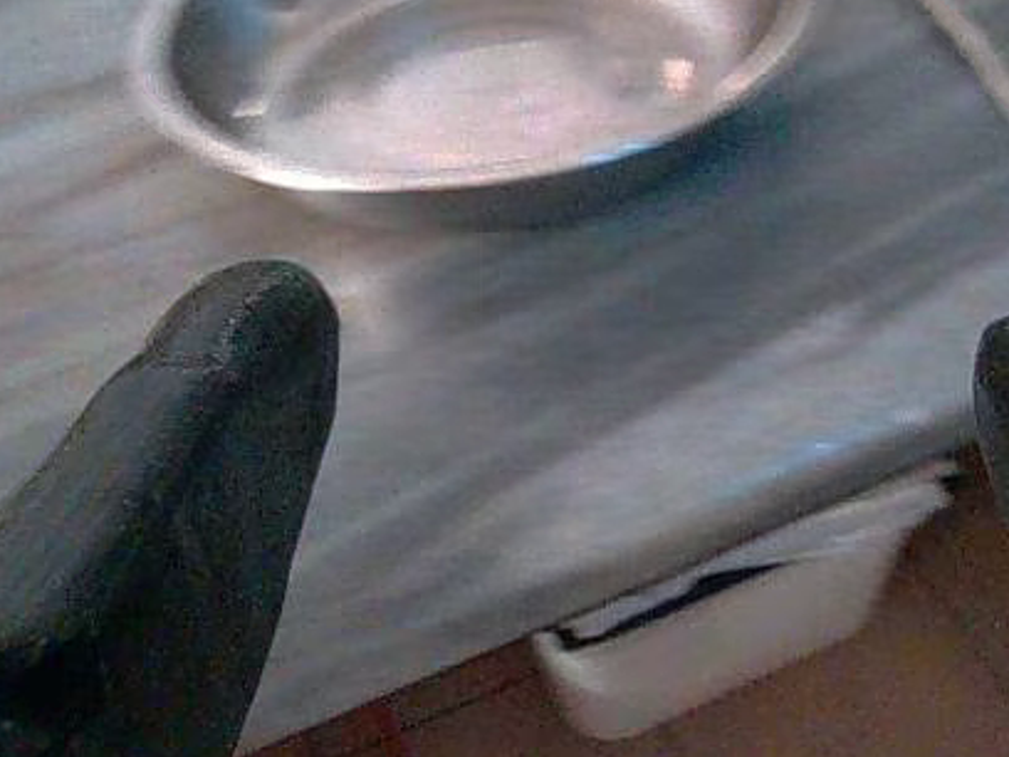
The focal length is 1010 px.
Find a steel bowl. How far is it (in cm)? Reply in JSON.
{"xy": [493, 43], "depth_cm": 27.1}
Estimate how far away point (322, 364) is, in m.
0.10
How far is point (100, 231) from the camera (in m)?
0.23
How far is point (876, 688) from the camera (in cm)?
86.1
